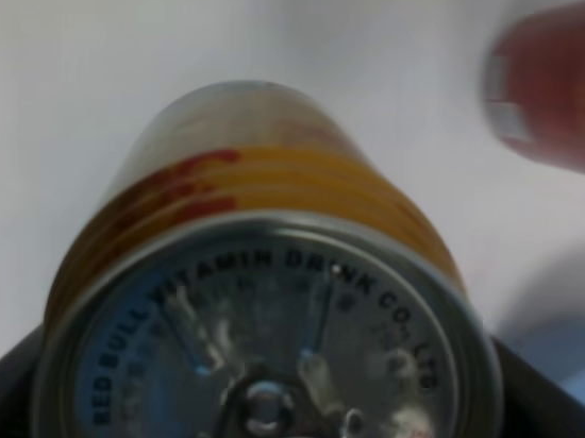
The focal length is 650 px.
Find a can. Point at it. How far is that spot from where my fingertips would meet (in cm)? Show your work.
Where the fingertips would meet: pixel (260, 362), depth ≈ 12.0 cm
Can: pixel (534, 86), depth ≈ 23.8 cm
Ahead = object depth - fingertip depth = 23.8 - 12.0 = 11.8 cm
Right of the fingertips ≈ 10.2 cm
Down from the fingertips ≈ -7.2 cm
Total distance = sqrt(ahead^2 + right^2 + down^2) = sqrt(11.8^2 + 10.2^2 + (-7.2)^2) = 17.2 cm
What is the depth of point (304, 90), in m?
0.274
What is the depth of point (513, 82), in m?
0.256
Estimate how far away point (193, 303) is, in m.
0.085
